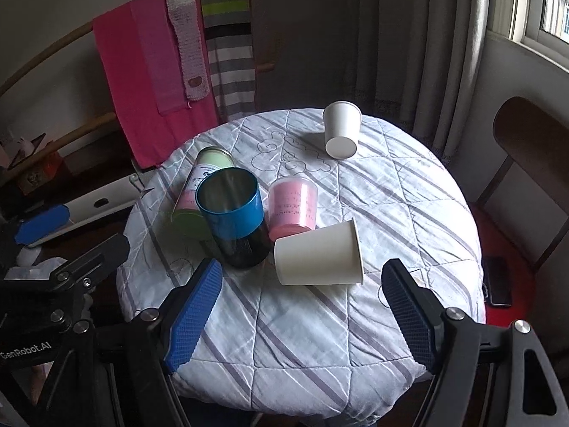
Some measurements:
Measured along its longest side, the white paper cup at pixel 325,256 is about 8.8 cm.
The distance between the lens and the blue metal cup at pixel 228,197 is 26.1 cm.
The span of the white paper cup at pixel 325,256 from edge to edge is 5.9 cm.
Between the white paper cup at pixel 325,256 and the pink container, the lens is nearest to the white paper cup.
